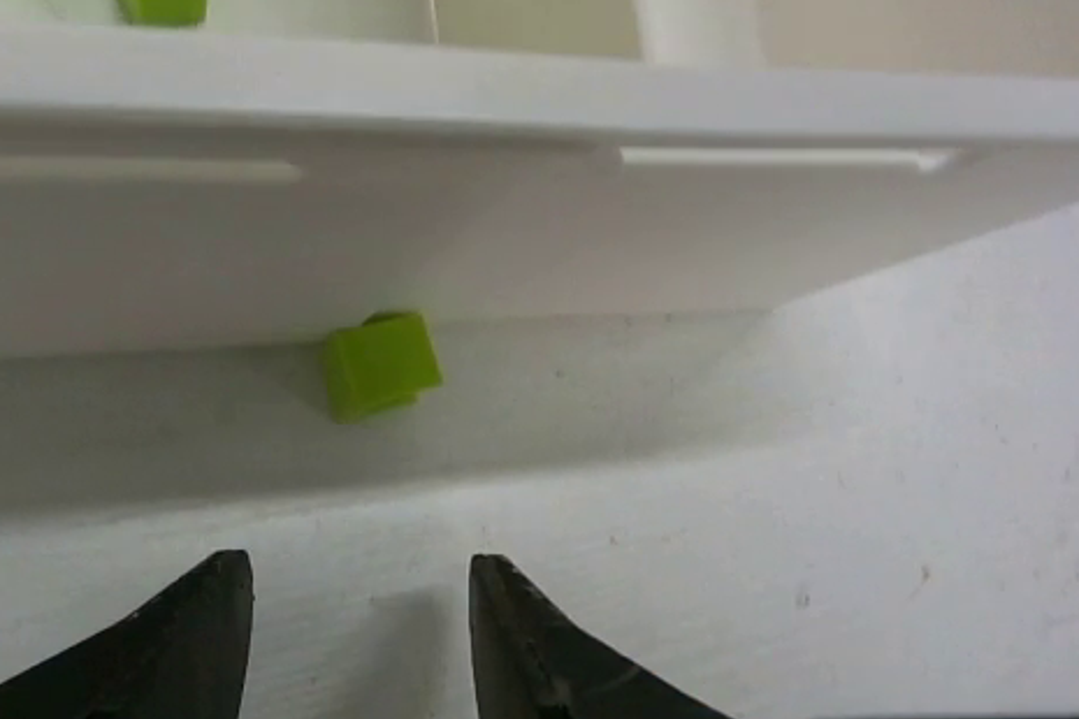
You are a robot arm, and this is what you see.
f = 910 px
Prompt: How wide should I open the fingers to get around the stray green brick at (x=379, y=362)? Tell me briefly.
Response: Maybe 0.019 m.

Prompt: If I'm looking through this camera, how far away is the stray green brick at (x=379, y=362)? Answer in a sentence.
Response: It's roughly 0.152 m from the lens.

